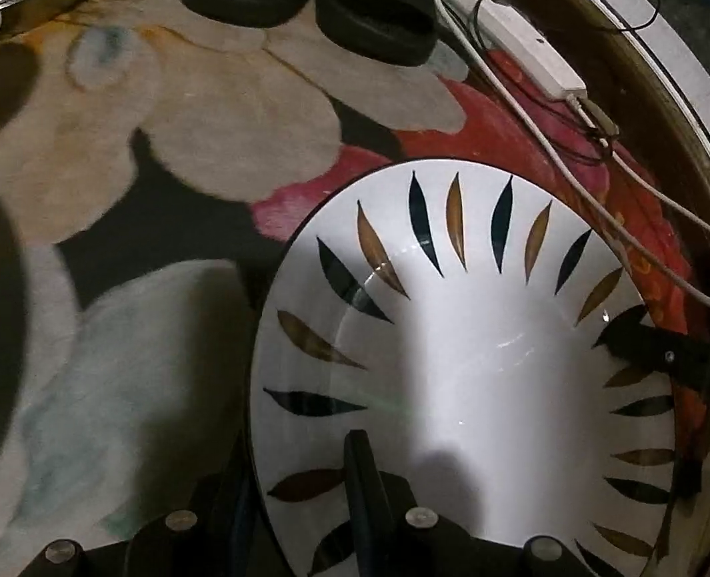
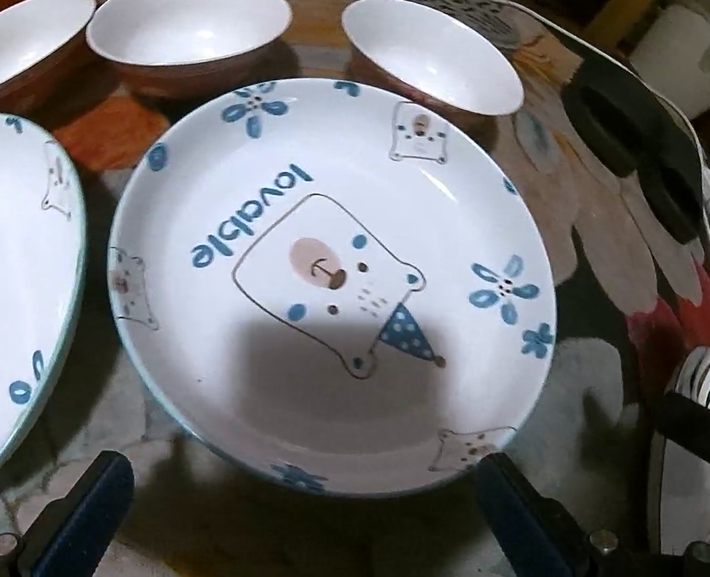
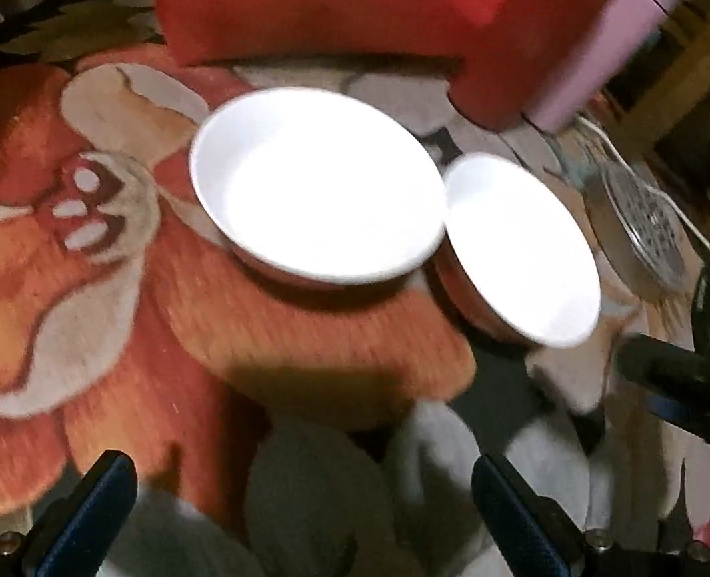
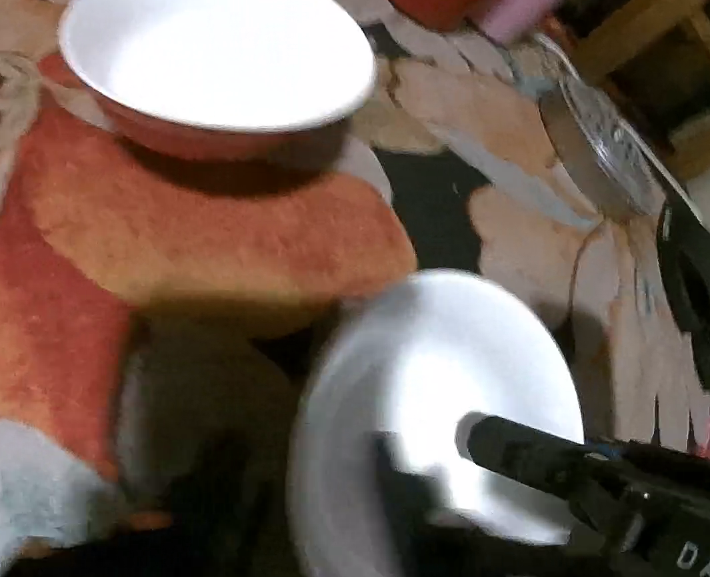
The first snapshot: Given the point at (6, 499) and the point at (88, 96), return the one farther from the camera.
My answer is the point at (88, 96).
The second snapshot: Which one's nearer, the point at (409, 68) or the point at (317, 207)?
The closer one is the point at (317, 207).
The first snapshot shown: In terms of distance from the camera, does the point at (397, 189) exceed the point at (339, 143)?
No.
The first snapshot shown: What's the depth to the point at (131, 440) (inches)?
Approximately 5.1 in.
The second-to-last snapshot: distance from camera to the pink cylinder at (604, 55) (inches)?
Somewhere near 10.6 in.
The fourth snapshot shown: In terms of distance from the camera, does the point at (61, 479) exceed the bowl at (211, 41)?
No.
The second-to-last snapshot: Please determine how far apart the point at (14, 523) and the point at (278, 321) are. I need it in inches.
About 5.9 in, straight-line.
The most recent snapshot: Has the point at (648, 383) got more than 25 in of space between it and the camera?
No.
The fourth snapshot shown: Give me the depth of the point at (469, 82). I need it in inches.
Approximately 10.3 in.
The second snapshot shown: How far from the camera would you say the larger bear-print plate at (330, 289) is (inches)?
The depth is 6.9 in.
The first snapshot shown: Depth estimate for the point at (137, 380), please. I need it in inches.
It's 5.4 in away.
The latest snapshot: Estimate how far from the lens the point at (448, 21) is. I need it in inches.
Depth: 10.4 in.
